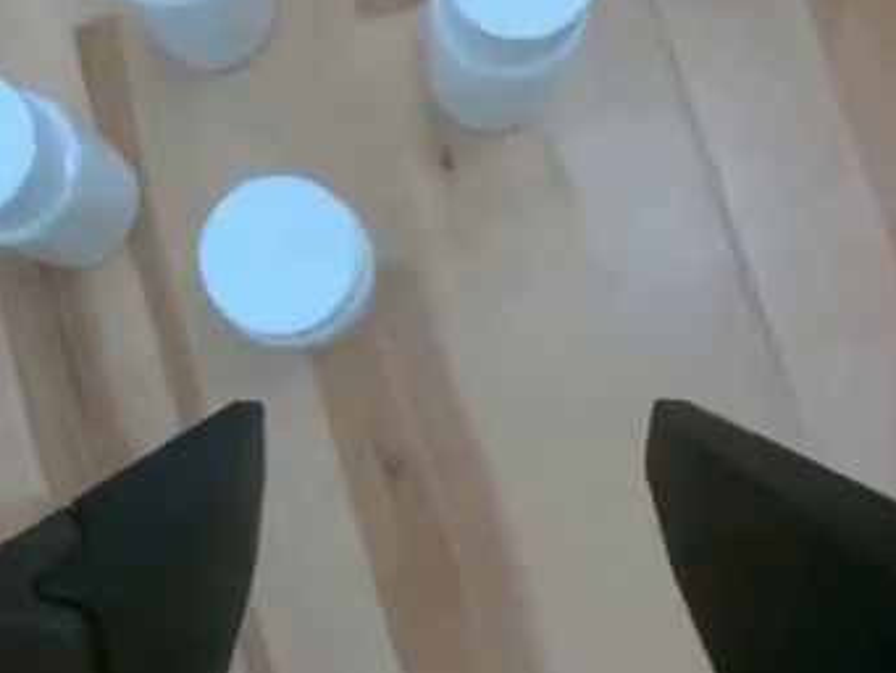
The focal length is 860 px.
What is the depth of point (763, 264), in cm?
25.3
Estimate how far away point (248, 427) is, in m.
0.097
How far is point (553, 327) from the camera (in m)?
0.254
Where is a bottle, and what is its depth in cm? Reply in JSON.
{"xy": [11, 174], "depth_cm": 19.2}
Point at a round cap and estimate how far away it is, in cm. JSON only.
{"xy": [285, 243], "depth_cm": 18.7}
